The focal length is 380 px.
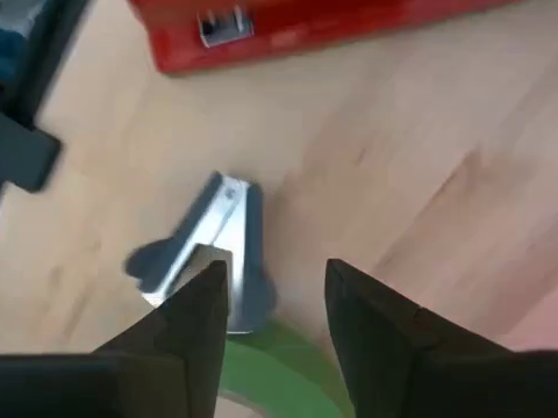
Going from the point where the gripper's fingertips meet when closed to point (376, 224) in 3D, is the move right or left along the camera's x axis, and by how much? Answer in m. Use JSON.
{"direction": "right", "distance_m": 0.035}

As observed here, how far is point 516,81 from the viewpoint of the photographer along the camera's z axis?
0.417 ft

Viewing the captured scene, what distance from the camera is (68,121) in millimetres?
150

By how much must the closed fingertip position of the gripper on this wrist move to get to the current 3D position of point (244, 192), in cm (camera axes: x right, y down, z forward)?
(-1.2, -2.5, 2.2)

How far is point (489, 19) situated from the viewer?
0.125 m

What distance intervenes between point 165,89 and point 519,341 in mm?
159

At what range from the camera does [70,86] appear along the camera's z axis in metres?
0.148

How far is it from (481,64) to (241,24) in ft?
0.258

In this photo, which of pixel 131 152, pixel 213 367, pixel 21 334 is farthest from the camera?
pixel 21 334

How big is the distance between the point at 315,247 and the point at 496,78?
82 mm

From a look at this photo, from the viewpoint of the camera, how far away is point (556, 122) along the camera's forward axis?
0.128 metres

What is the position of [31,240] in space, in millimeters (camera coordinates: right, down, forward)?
(-113, 15, 162)

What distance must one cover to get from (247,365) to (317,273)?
0.140 feet

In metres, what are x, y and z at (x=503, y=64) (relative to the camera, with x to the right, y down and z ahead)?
(0.071, -0.046, 0.127)

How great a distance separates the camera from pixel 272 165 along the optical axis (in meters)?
0.142

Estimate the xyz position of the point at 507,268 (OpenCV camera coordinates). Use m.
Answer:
(0.078, 0.021, 0.137)

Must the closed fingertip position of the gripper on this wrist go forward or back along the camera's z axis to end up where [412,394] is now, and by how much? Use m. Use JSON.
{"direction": "back", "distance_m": 0.045}

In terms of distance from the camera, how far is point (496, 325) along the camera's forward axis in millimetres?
141

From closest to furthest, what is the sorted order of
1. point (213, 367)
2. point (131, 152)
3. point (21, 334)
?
point (213, 367) → point (131, 152) → point (21, 334)

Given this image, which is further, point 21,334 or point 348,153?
point 21,334

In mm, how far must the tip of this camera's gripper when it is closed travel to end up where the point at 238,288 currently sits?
27

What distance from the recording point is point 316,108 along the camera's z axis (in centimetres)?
13.6

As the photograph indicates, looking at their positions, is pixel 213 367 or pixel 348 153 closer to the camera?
pixel 213 367

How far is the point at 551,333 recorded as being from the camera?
0.456ft

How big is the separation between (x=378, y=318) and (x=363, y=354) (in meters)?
0.012

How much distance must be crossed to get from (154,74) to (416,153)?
3.99 inches
